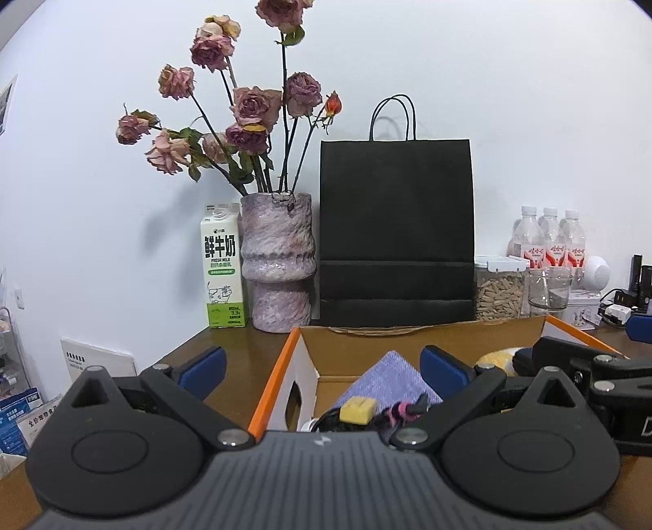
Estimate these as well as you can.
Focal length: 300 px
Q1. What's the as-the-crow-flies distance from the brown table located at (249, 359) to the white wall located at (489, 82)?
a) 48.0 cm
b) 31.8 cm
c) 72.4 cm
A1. c)

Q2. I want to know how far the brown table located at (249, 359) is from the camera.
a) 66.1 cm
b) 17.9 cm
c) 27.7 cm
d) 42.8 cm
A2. d)

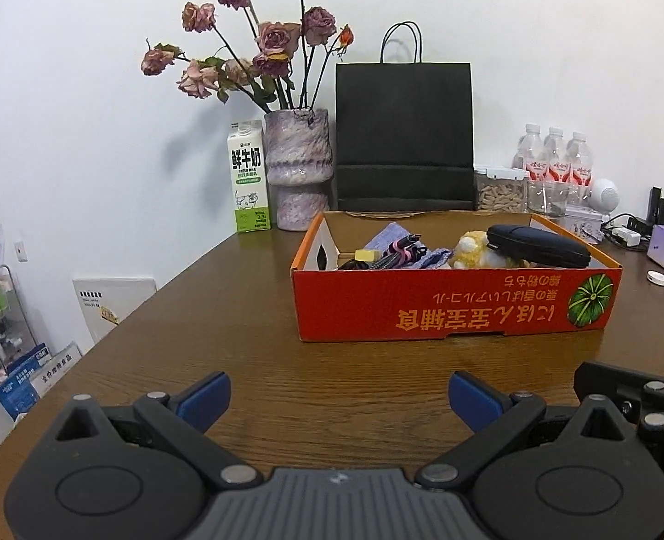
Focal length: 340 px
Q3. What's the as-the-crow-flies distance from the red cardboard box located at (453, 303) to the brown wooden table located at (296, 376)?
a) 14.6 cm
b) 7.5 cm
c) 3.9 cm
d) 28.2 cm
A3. a)

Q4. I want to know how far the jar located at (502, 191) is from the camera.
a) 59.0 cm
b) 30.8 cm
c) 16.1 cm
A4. a)

